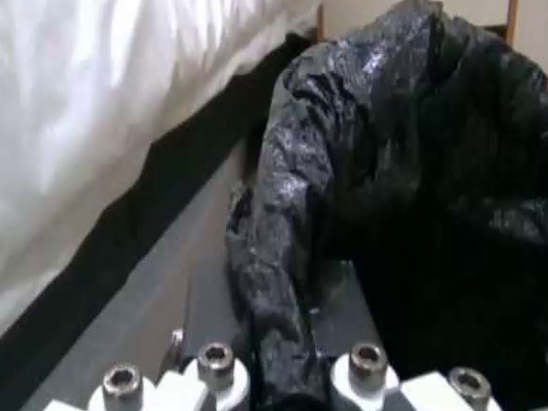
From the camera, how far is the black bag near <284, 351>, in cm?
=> ~10.0 cm
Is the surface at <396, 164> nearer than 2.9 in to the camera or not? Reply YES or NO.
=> NO
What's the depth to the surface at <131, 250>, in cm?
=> ~53.9 cm
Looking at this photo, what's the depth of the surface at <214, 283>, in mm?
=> ~123 mm
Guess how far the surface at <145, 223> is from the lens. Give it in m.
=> ~0.561 m
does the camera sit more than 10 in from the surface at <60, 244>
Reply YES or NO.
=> YES
